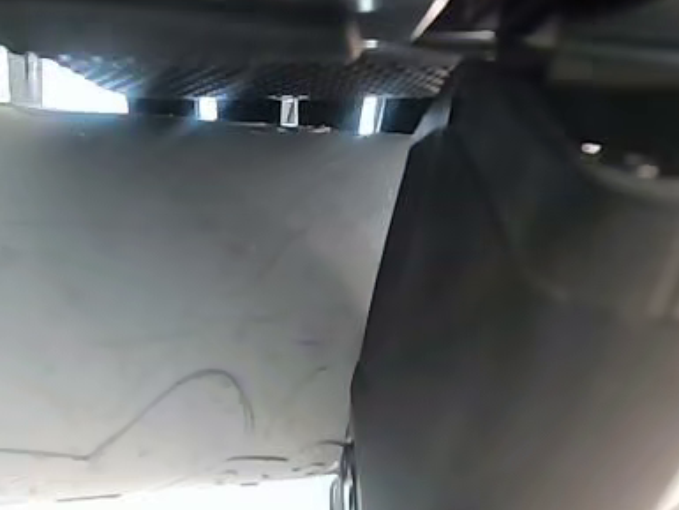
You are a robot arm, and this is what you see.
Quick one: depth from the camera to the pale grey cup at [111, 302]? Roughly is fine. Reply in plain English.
It's 68 mm away.
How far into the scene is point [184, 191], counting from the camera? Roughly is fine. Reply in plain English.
Estimated at 73 mm.
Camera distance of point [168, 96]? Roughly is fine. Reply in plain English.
Roughly 82 mm.
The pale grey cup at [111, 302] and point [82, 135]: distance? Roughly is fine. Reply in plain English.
Straight line: 25 mm.
